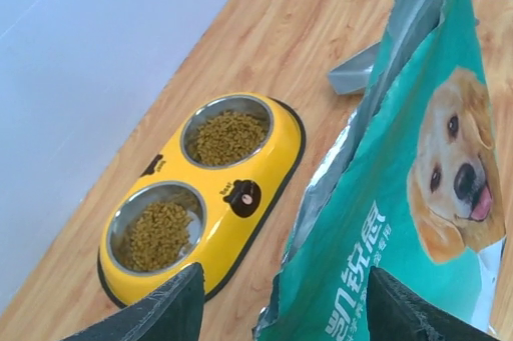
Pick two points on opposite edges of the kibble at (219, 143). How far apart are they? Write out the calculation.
True span ~ 10.8 cm
Edges: (197, 160), (255, 118)
Apparent span = sqrt((255 - 197)**2 + (160 - 118)**2) = 72 px
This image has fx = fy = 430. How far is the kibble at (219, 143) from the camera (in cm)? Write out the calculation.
Distance from the camera = focal length * true span / apparent span = 430 * 10.8 / 72 = 64.5 cm
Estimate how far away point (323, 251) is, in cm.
15.2
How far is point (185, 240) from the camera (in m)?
0.58
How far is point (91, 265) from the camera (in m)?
0.61
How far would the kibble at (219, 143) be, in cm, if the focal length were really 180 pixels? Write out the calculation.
Distance from the camera = focal length * true span / apparent span = 180 * 10.8 / 72 = 27.0 cm
